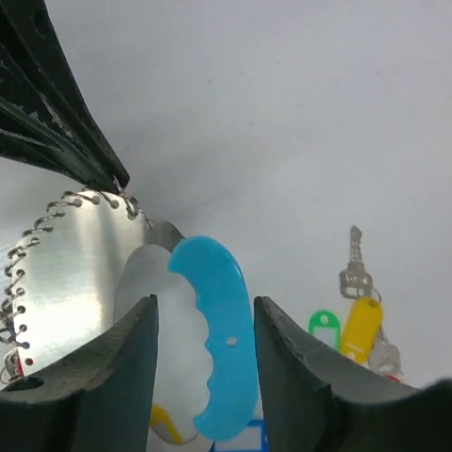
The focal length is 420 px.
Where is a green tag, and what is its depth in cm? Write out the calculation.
Position in the image: (324, 324)
Opposite edges: (312, 317), (340, 335)
Size in the image = √((340 - 312)² + (335 - 317)²) = 33 px
Actual size ≈ 2.3 cm
Depth = focal length · actual size / size in the image = 420 · 2.3 / 33 = 29.3 cm
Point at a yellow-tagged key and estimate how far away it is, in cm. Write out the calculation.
Position in the image: (365, 319)
Opposite edges: (346, 323), (377, 334)
Size in the image = √((377 - 346)² + (334 - 323)²) = 33 px
Actual size ≈ 2.3 cm
Depth = focal length · actual size / size in the image = 420 · 2.3 / 33 = 29.3 cm
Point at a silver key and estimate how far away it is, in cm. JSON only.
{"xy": [384, 357], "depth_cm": 28.5}
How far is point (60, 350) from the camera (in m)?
0.21
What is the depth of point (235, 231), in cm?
28.2
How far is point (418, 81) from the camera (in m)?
0.34
